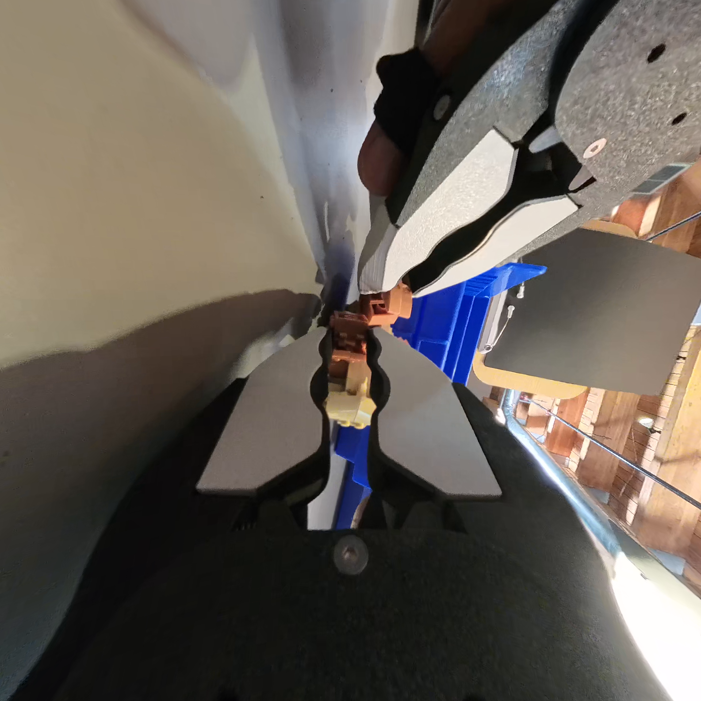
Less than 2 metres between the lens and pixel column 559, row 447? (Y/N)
N
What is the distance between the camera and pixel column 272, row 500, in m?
0.065 metres
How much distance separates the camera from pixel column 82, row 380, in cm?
6.4 centimetres
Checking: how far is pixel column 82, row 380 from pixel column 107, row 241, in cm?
3.0 centimetres
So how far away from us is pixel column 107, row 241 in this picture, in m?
0.062 metres
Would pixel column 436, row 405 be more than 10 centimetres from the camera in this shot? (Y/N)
N
